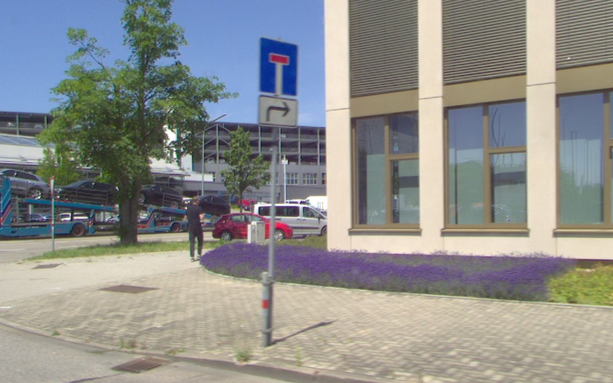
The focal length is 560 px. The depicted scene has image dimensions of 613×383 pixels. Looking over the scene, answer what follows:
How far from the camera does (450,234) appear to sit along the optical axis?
544 inches

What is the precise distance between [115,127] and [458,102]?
43.7ft

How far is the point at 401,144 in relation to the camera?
15.2 meters

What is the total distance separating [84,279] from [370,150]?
809cm

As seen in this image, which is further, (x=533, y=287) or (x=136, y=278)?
(x=136, y=278)

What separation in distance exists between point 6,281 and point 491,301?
11.5 metres

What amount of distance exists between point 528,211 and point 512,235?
678 millimetres

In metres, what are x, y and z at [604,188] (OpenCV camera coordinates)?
(6.74, -0.06, 12.29)

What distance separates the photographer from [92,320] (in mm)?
8967

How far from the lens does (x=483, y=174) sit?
547 inches

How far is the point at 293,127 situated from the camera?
678 centimetres

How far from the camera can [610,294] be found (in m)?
8.73

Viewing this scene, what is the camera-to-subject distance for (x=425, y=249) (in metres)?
14.2

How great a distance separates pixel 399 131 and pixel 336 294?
9.10 meters

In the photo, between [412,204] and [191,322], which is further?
[412,204]

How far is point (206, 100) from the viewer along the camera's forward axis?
24.5 m

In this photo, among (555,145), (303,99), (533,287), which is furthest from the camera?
(555,145)

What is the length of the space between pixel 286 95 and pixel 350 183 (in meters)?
9.08

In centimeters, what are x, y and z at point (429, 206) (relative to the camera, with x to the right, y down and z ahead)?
(316, 37, 1417)

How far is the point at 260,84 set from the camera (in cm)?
592

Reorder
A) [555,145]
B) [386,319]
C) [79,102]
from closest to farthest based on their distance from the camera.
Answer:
[386,319], [555,145], [79,102]

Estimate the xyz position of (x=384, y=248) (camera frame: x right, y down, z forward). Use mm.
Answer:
(2110, 1457, 14835)

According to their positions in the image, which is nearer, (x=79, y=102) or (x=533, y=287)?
(x=533, y=287)
